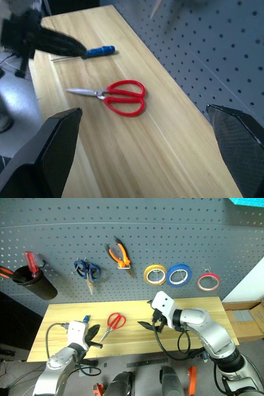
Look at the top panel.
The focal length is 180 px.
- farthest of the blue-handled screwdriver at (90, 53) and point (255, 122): the blue-handled screwdriver at (90, 53)
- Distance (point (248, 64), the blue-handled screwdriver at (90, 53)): 32.8 cm
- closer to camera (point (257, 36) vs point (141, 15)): point (257, 36)
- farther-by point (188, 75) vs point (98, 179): 7.9 cm
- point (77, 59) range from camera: 43.8 cm
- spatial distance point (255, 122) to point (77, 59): 42.1 cm
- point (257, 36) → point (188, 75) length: 15.3 cm
